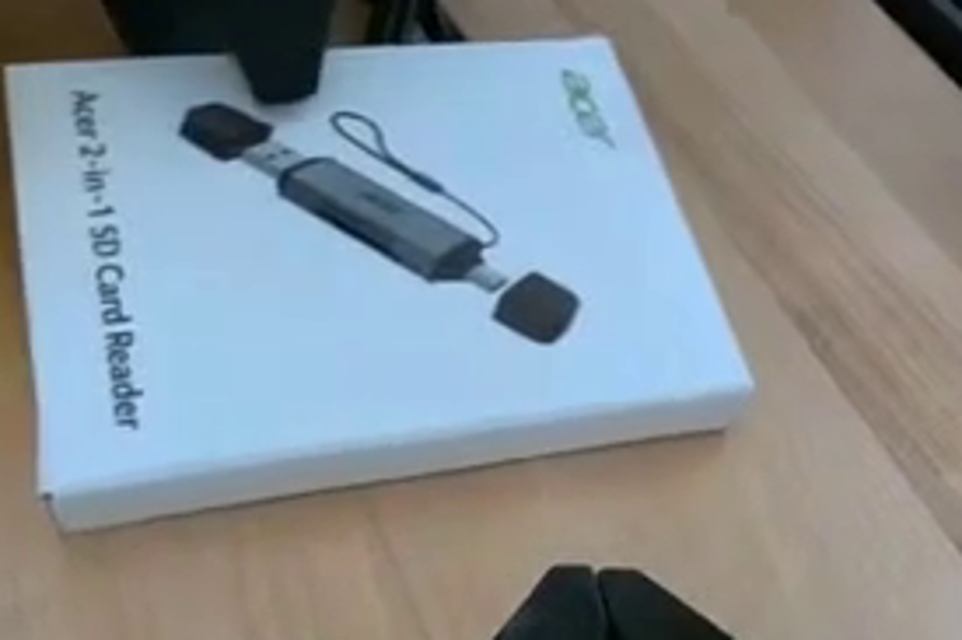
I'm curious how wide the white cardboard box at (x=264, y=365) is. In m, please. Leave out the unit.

0.115

